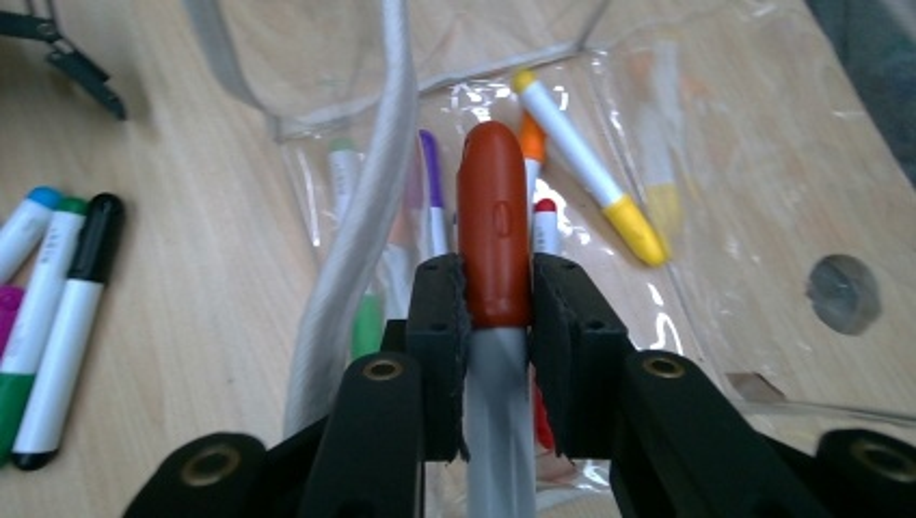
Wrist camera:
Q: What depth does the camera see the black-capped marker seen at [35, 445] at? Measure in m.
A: 0.215 meters.
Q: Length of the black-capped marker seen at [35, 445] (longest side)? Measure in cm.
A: My estimate is 13.3 centimeters.
